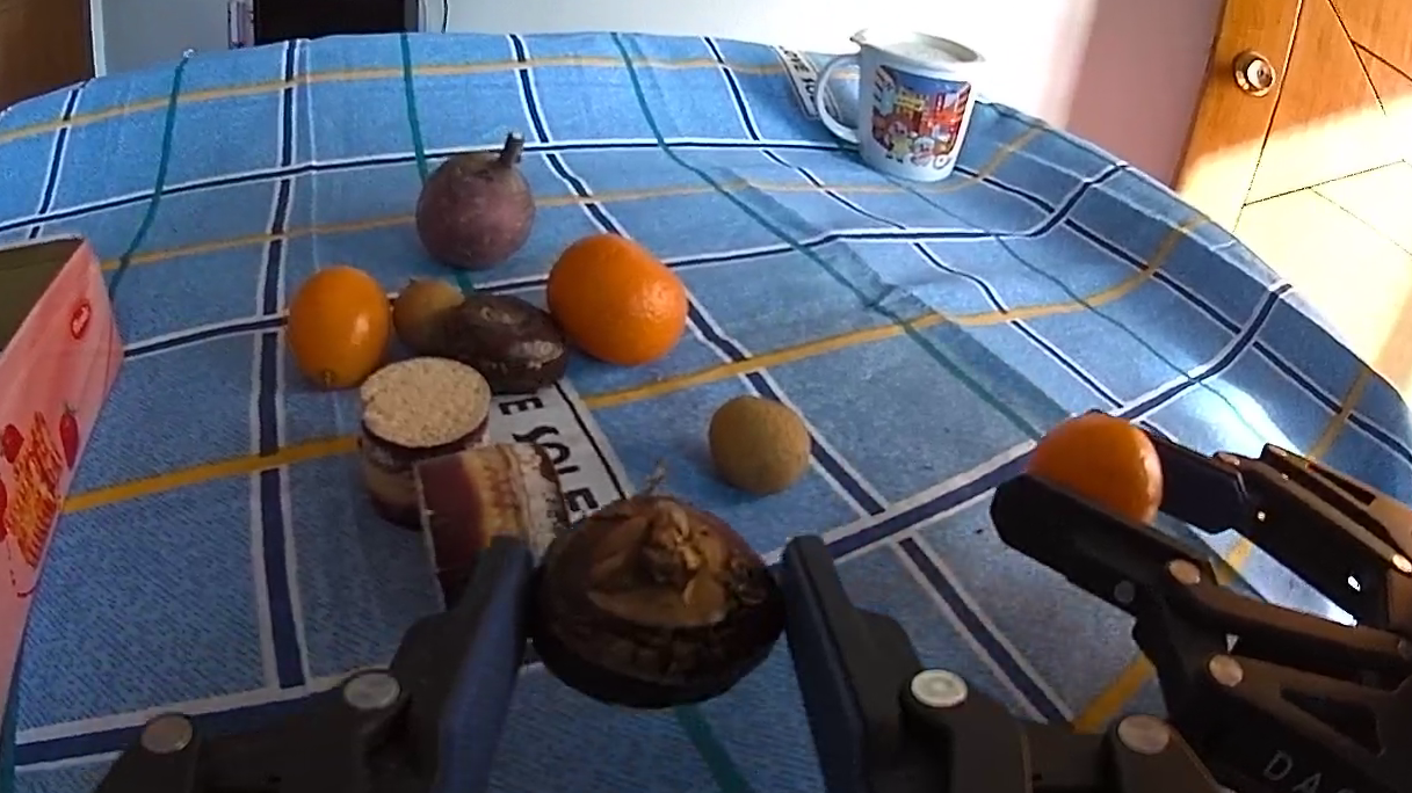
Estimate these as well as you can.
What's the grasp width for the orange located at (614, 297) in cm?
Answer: 4.7 centimetres
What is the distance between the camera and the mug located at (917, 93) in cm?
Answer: 43.5 centimetres
